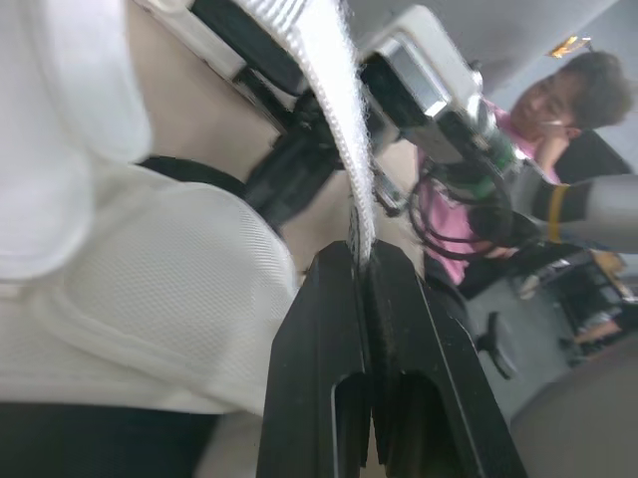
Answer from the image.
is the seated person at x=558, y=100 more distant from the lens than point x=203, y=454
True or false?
True

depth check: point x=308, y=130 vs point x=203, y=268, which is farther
Point x=308, y=130

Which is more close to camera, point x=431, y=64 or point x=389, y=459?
Point x=389, y=459

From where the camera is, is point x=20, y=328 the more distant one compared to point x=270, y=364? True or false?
True

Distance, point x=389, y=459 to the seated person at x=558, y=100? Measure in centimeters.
113.1 centimeters

